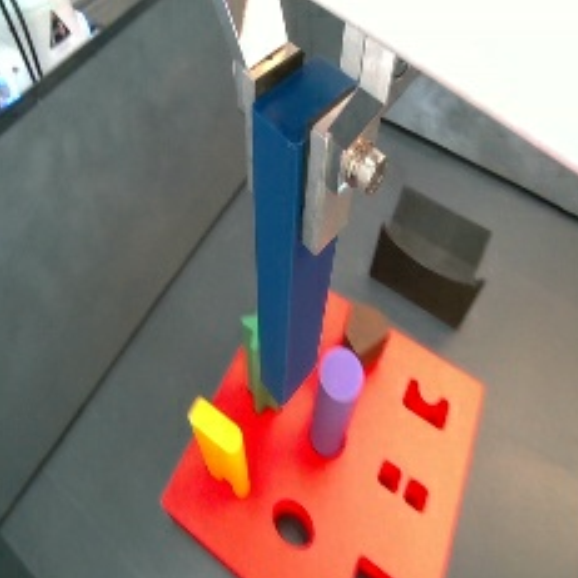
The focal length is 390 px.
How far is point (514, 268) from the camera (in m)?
0.52
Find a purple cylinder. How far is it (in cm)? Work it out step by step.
Location: (336, 404)
Edges: (317, 399), (354, 404)
Apparent span = √((354 - 317)² + (404 - 399)²) = 37 px
Physical span ≈ 2.8 cm
Depth = focal length · physical span / apparent span = 390 · 2.8 / 37 = 29.5 cm
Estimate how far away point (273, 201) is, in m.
0.14
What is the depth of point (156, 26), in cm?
49.5
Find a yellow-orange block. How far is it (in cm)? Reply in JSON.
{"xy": [218, 444], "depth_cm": 26.7}
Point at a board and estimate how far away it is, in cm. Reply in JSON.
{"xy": [434, 471], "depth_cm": 35.5}
